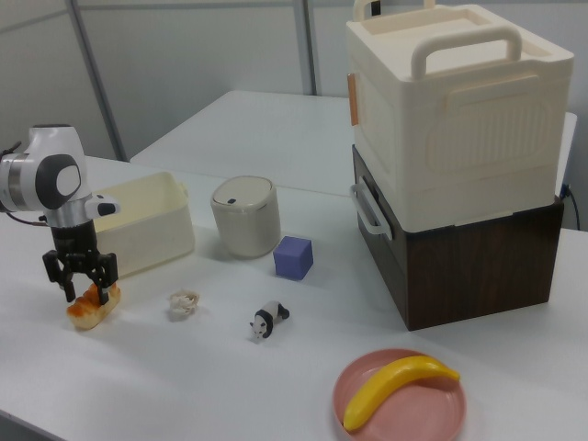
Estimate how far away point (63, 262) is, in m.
1.073
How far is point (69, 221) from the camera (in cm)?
100.4
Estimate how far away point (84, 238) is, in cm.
103.4
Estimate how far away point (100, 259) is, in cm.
106.0
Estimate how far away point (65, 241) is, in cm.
102.3
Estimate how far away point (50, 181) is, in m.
0.893
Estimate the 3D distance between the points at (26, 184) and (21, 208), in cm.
5.2
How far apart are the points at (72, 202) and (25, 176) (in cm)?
12.5
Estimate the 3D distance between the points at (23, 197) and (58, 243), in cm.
16.0
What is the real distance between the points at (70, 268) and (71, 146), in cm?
24.8
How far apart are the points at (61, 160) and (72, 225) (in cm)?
14.9
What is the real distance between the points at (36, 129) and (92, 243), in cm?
23.0
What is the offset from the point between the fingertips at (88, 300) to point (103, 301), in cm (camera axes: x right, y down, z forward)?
3.6, -0.1, -2.0
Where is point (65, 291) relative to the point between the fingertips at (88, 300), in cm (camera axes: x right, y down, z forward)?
-4.1, -2.0, -1.0
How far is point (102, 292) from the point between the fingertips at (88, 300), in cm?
4.8
